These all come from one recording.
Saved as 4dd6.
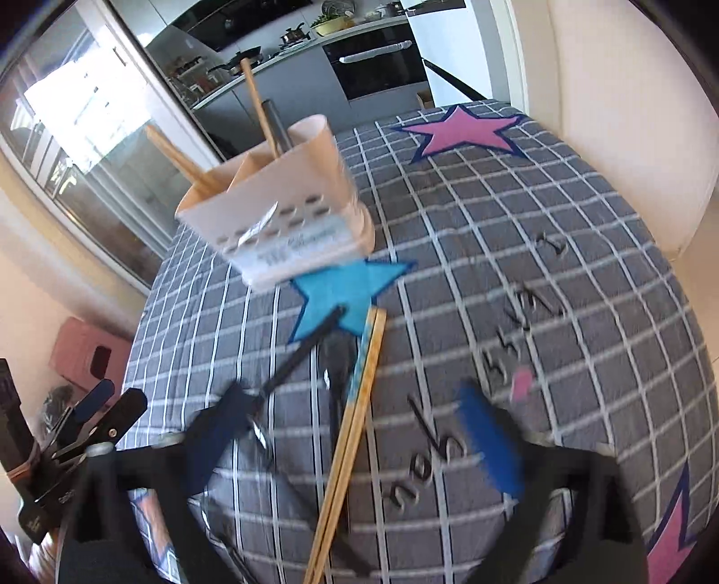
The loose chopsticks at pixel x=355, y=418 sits eighteen centimetres from the camera.
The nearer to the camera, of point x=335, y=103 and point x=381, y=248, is point x=381, y=248.
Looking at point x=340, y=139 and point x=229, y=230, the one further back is point x=340, y=139.
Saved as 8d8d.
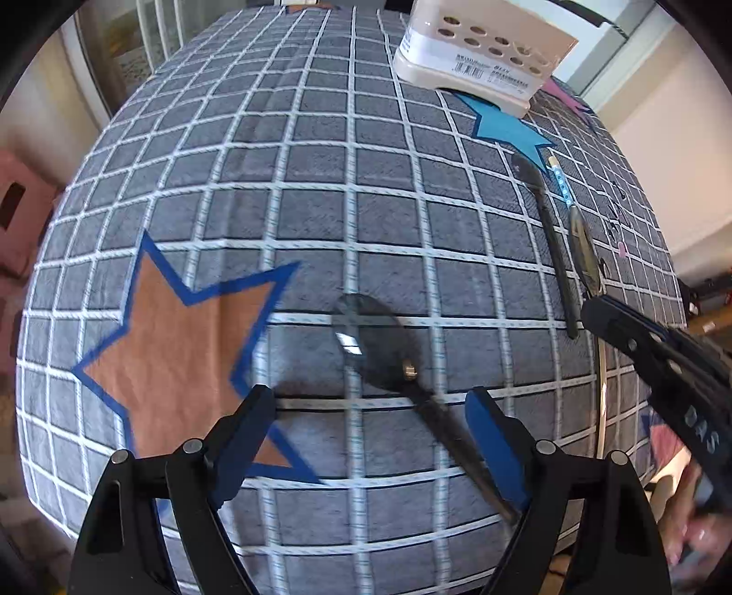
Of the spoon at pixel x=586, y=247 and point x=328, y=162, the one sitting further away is the spoon at pixel x=586, y=247.
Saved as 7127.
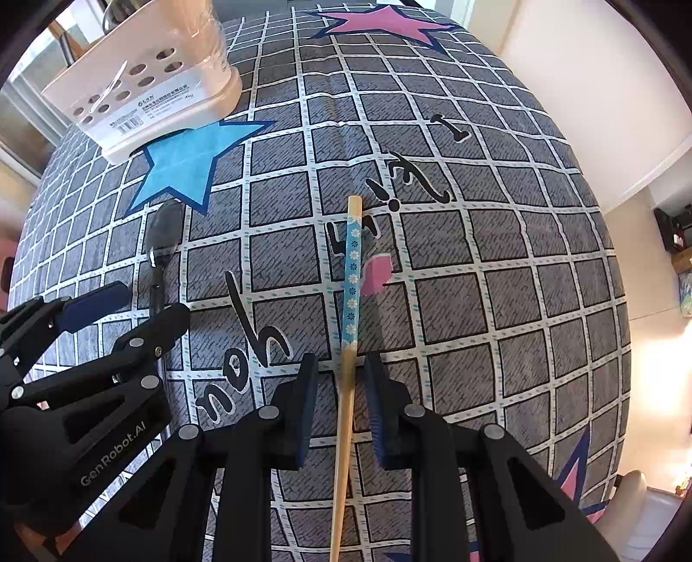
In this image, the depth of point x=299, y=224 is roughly fourteen centimetres.
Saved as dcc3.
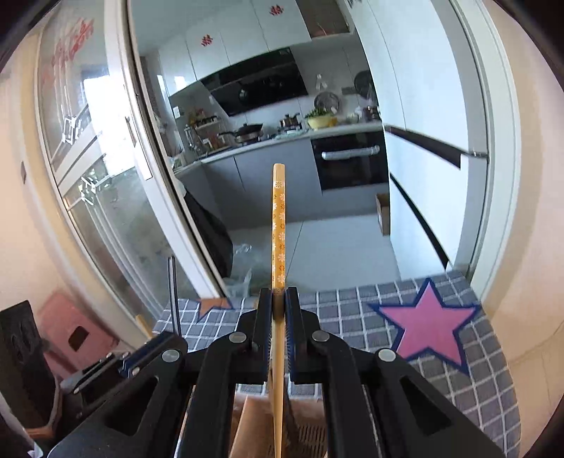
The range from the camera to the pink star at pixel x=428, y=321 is thirty centimetres.
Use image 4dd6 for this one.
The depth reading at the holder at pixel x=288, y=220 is twenty-two centimetres.
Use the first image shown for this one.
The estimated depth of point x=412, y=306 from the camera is twenty-two centimetres.
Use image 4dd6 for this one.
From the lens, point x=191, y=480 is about six centimetres away.
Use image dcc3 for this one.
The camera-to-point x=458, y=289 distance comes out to thirty-two centimetres.
